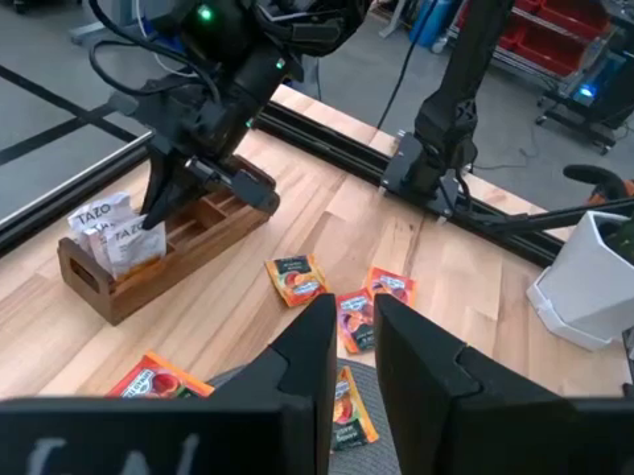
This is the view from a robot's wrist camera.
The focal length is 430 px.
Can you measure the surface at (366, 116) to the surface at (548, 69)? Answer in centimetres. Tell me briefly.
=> The distance from the surface at (366, 116) to the surface at (548, 69) is 219.5 centimetres.
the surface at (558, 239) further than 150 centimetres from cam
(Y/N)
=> N
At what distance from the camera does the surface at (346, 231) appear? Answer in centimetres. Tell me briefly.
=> From the lens, the surface at (346, 231) is about 61.0 centimetres away.
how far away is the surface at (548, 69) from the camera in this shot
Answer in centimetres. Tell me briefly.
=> The camera is separated from the surface at (548, 69) by 385.6 centimetres.
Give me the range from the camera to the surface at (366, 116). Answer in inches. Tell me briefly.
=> Relative to the camera, the surface at (366, 116) sits at a depth of 110.3 inches.
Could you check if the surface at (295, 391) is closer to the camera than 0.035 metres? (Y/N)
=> N
